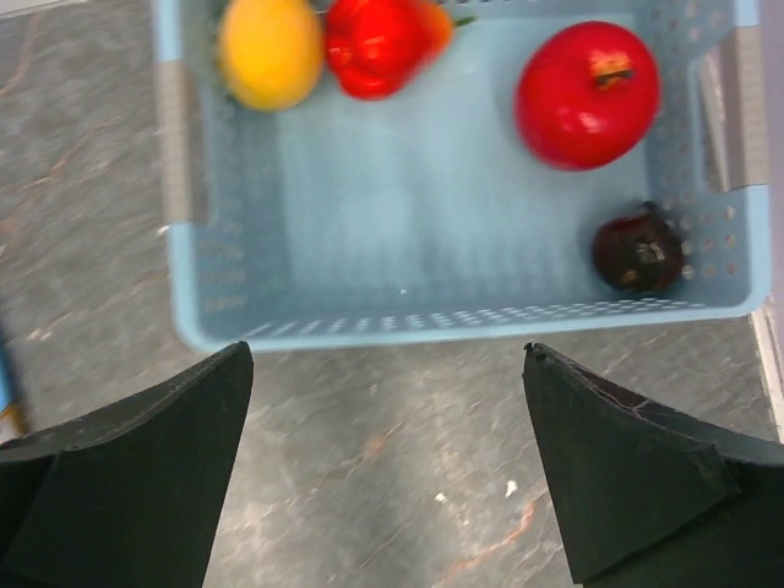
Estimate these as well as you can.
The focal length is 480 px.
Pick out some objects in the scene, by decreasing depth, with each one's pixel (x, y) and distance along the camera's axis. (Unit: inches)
blue plastic basket: [333, 219], 12.4 in
red bell pepper: [375, 48], 10.1 in
yellow lemon: [271, 52], 10.1 in

